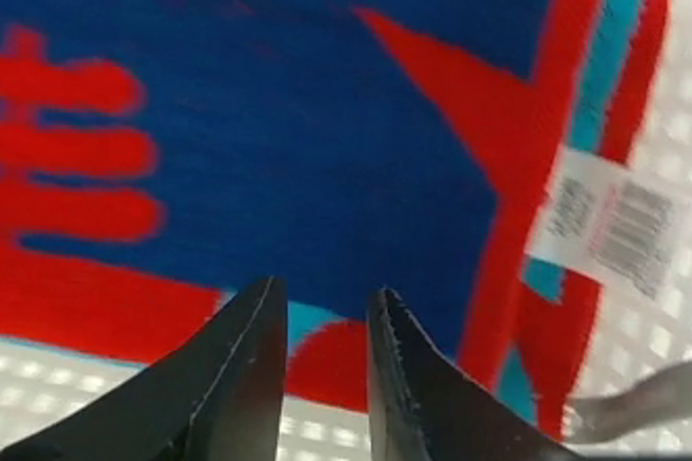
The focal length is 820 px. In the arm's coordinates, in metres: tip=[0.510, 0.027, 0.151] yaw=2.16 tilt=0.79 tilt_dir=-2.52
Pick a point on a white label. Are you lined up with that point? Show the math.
White label: pixel (611, 226)
Going straight down, the gripper lands at: (338, 262)
Offset right in the picture ≈ 0.068 m
Offset up in the picture ≈ 0.008 m
Picture right, in the arm's axes = (cos(yaw), sin(yaw)) = (cos(2.16), sin(2.16)) = (-0.556, 0.831)
Picture up, in the arm's axes = (-sin(yaw), cos(yaw)) = (-0.831, -0.556)
Move = offset right · picture right + offset up · picture up = 0.068 · (-0.556, 0.831) + 0.008 · (-0.831, -0.556) = (-0.044, 0.052) m
Goal = tip + move = (0.510, 0.027) + (-0.044, 0.052) = (0.466, 0.079) m
Distance to move = √((-0.044)² + 0.052²) = 0.068 m
Lined up (within 0.02 m)? 0.068 ≥ 0.02, so no
